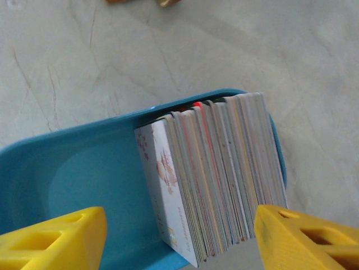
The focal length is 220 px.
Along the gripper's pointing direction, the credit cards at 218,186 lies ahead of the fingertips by 34 millimetres.
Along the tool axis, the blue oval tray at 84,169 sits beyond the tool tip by 61 millimetres.
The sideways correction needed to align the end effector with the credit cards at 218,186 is 22 millimetres to the right.
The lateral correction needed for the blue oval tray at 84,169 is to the left.
